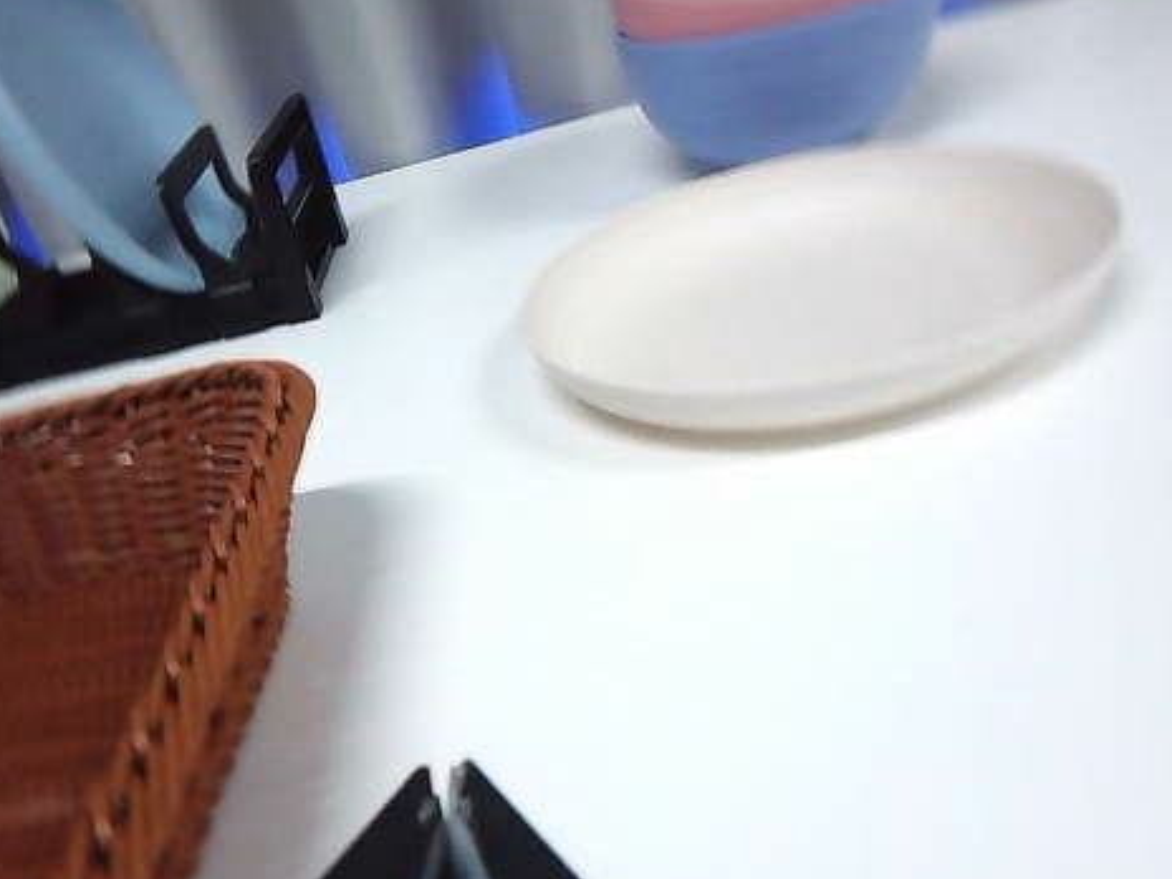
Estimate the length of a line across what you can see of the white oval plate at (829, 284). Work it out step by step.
Actual span ≈ 19.3 cm
Edges: (526, 332), (1119, 250)
Apparent span = sqrt((1119 - 526)^2 + (332 - 250)^2) = 599 px
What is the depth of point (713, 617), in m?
0.31
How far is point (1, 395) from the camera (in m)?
0.61
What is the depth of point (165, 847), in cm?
24.7
